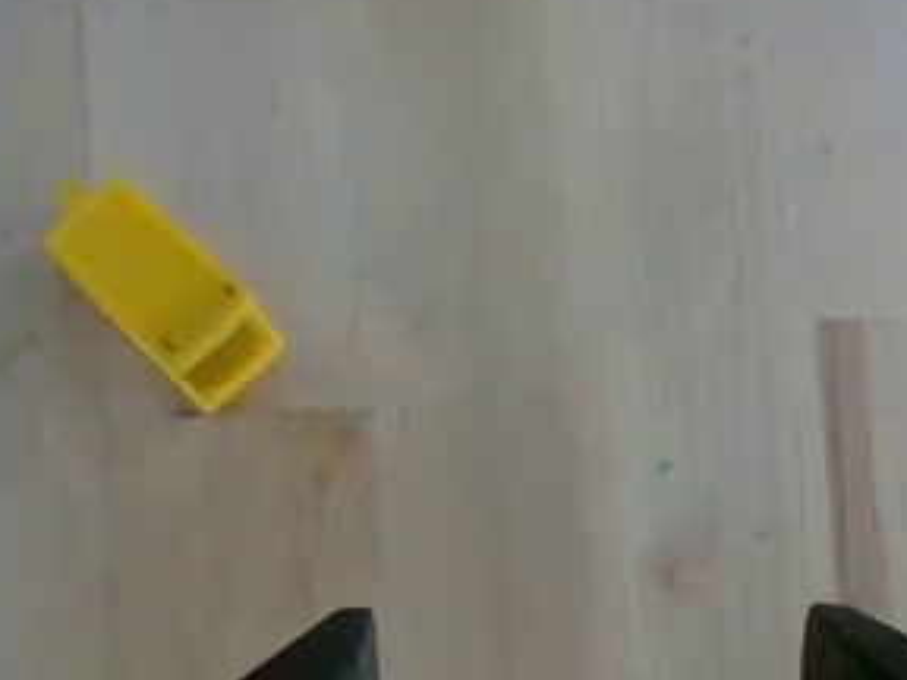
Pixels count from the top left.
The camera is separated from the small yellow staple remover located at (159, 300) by 15 centimeters.
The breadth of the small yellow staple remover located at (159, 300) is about 2 centimeters.
